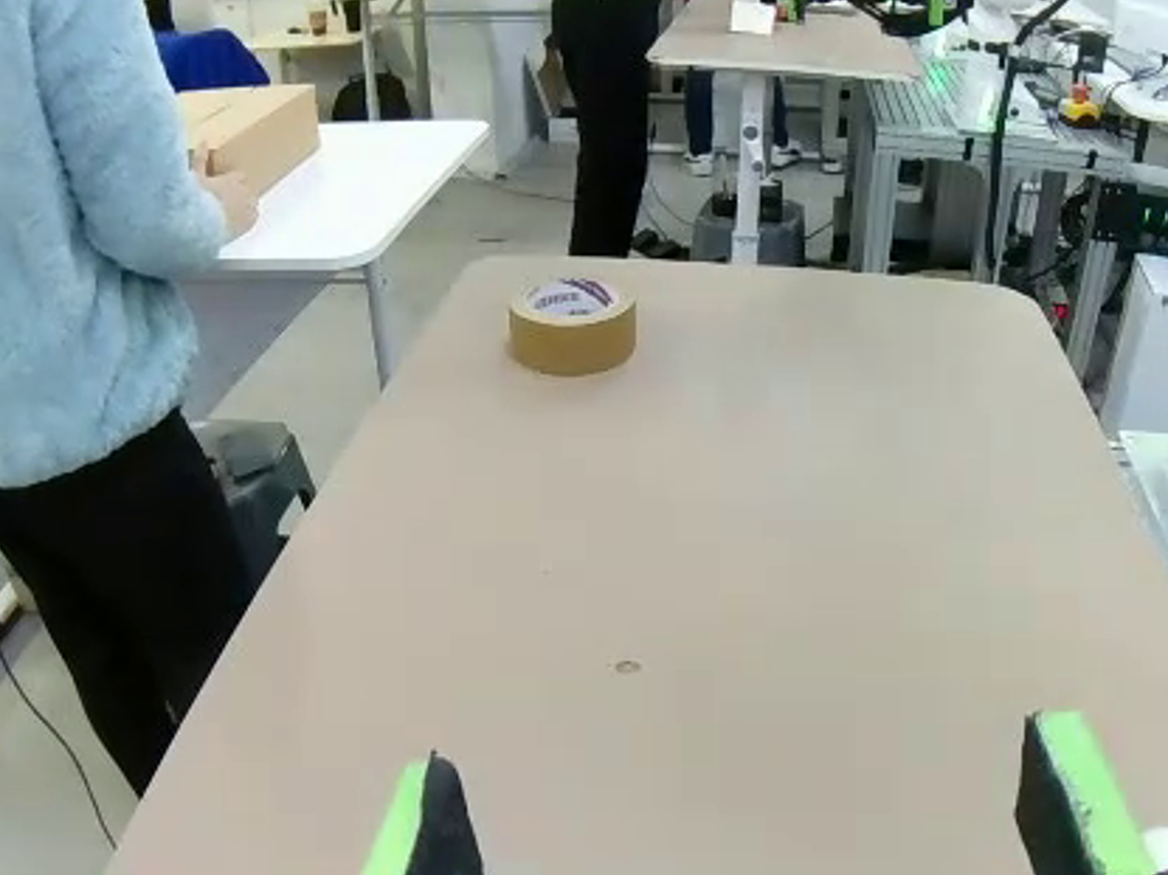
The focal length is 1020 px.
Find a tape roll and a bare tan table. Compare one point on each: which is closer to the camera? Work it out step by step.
Tape roll: at (572, 322), depth ~ 83.1 cm
Bare tan table: at (730, 566), depth ~ 64.2 cm
Comparison: 64.2 < 83.1
Answer: bare tan table
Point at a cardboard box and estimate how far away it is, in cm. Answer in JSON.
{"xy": [246, 130], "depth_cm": 121.5}
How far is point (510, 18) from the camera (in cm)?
362.4
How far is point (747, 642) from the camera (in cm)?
58.5
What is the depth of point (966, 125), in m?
2.256
